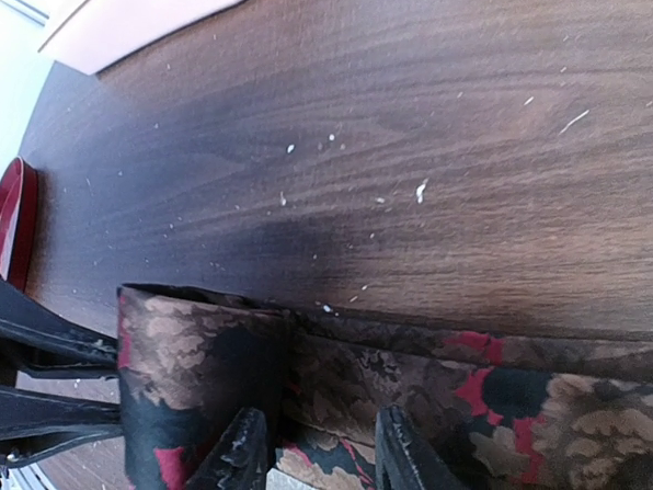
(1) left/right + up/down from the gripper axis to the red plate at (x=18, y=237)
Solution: Left 333 mm; down 55 mm.
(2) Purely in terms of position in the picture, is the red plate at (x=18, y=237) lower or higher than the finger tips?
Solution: Higher.
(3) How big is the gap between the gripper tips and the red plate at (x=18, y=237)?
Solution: About 409 mm.
